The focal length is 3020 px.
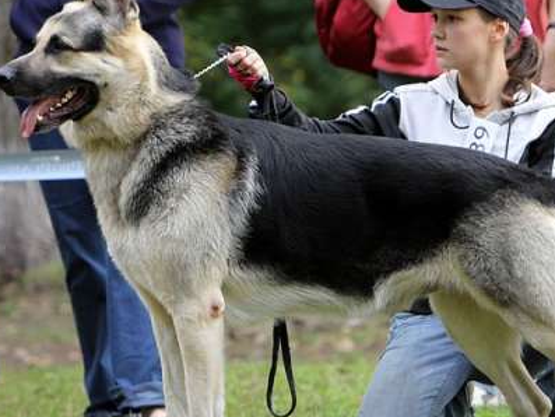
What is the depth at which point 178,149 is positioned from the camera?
10130 millimetres

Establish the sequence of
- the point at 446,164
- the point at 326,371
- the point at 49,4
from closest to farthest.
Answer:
the point at 446,164, the point at 49,4, the point at 326,371

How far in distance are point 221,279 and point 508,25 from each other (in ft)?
5.36

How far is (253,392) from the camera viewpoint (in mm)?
16428

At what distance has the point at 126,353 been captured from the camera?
1388cm

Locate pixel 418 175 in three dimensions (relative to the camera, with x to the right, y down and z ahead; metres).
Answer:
(0.46, -0.11, 9.72)

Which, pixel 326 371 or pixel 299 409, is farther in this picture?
pixel 326 371

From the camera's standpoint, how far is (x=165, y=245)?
32.3ft

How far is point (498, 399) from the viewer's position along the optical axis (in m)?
14.4

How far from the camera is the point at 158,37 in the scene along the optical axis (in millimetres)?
13897

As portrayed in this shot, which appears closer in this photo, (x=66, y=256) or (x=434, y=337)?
(x=434, y=337)

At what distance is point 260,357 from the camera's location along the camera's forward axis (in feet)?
67.8

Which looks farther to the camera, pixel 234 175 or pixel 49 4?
pixel 49 4

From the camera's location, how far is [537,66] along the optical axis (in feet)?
36.1

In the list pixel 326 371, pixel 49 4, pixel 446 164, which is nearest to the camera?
pixel 446 164

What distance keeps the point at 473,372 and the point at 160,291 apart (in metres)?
1.49

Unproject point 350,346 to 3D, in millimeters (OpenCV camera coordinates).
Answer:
(520, 985, 21576)

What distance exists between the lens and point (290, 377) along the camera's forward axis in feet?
35.8

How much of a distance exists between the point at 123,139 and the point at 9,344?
11.5 metres

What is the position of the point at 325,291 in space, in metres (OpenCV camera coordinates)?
(0.16, 0.28, 10.00)

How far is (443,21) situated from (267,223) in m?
1.30

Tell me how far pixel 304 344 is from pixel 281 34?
14.2m

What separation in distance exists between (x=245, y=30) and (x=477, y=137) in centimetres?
2574
